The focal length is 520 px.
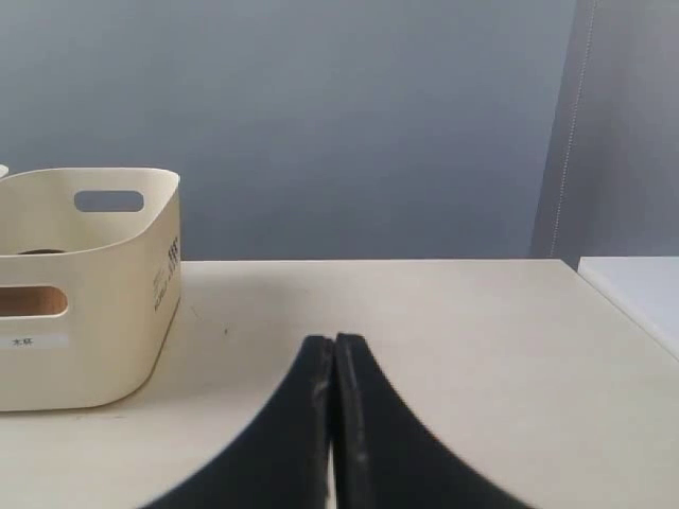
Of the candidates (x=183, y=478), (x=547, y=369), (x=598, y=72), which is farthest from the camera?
(x=598, y=72)

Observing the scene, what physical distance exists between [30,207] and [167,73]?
15.16 inches

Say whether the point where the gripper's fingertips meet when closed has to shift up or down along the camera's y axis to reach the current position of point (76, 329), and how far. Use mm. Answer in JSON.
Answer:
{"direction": "down", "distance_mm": 41}

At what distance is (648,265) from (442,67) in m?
0.443

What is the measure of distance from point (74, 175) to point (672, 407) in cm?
63.3

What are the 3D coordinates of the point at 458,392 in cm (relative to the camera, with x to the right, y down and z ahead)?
(10.5, 14.0, 45.9)

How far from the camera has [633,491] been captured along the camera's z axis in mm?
363

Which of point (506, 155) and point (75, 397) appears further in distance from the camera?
point (506, 155)

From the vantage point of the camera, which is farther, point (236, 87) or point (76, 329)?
point (236, 87)

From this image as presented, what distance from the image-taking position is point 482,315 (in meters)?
0.584

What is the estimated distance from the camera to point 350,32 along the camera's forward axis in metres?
0.859

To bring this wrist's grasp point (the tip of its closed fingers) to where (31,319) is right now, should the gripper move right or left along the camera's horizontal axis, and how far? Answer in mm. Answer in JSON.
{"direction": "left", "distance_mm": 226}

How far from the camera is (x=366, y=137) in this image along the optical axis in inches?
36.63

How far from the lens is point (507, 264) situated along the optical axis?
713 millimetres

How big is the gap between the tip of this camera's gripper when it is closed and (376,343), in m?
0.417

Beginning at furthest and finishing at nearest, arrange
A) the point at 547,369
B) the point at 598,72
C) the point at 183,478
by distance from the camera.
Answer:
the point at 598,72, the point at 547,369, the point at 183,478

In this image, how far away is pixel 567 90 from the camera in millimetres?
917

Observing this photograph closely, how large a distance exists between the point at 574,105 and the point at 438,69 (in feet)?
0.803

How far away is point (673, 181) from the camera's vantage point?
2.556 ft

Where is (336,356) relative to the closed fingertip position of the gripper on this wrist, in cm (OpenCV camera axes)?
(0.0, -0.7, -1.6)

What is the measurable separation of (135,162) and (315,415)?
927 millimetres

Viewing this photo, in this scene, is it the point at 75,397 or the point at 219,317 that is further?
the point at 219,317

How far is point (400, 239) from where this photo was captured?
1.012 m

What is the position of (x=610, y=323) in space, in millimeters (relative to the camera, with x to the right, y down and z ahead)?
(297, 99, 576)

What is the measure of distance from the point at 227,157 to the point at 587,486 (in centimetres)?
74.4

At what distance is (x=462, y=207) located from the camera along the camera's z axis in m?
0.992

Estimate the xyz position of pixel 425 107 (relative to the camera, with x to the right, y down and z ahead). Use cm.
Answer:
(15.3, -21.9, 91.5)
